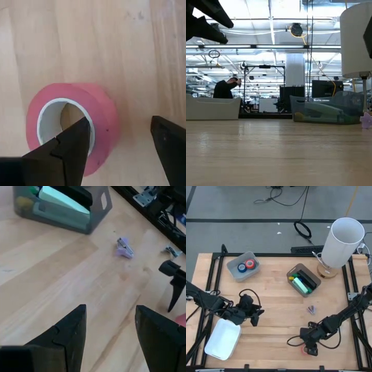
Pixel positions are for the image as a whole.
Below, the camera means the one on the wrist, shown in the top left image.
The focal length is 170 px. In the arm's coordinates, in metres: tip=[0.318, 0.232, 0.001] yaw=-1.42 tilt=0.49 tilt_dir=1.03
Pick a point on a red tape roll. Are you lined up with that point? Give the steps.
Red tape roll: pixel (103, 117)
Spot straight below the gripper: (120, 122)
Offset right in the picture ≈ -0.006 m
Offset up in the picture ≈ 0.005 m
Picture right, in the arm's axes = (cos(yaw), sin(yaw)) = (cos(-1.42), sin(-1.42)) = (0.150, -0.989)
Picture up, in the arm's axes = (-sin(yaw), cos(yaw)) = (0.989, 0.150)
Move = offset right · picture right + offset up · picture up = -0.006 · (0.150, -0.989) + 0.005 · (0.989, 0.150) = (0.004, 0.007) m
Target = tip + move = (0.318, 0.232) + (0.004, 0.007) = (0.322, 0.239) m
Distance to move = √(0.004² + 0.007²) = 0.008 m
Lined up (within 0.02 m)? 0.008 < 0.02, so yes
